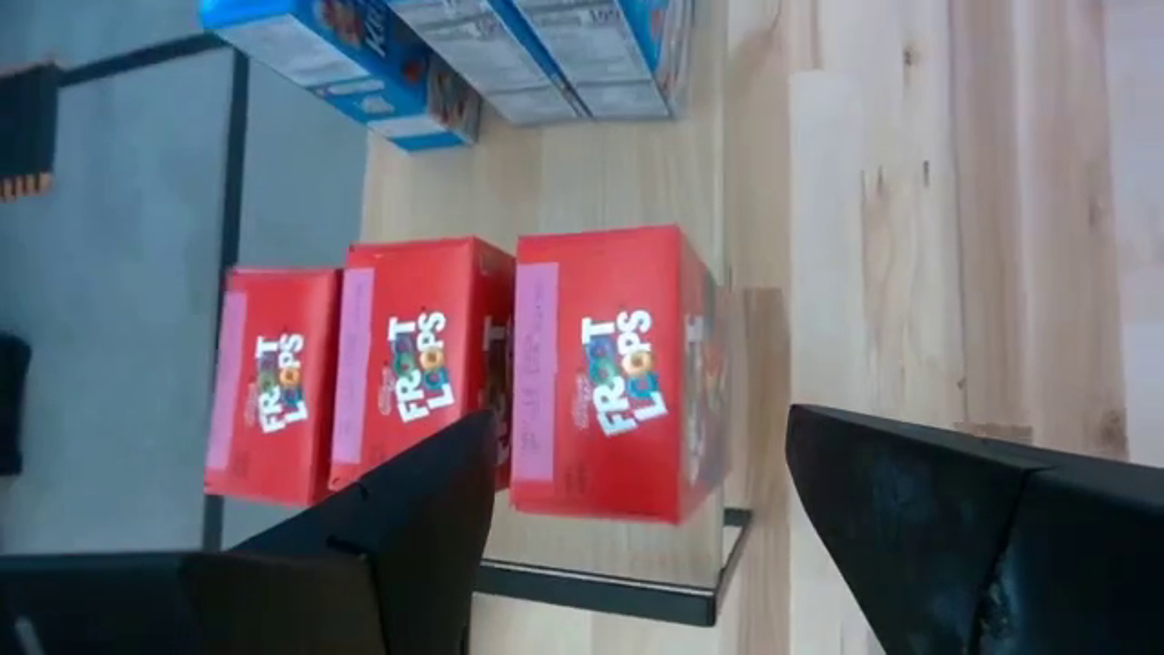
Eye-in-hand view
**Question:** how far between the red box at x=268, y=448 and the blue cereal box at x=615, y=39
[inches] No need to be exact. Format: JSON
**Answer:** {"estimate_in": 7}

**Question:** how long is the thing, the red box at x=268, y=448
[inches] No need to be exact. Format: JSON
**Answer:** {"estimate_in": 3}

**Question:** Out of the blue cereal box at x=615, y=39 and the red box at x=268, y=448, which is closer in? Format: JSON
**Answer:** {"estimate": "red box"}

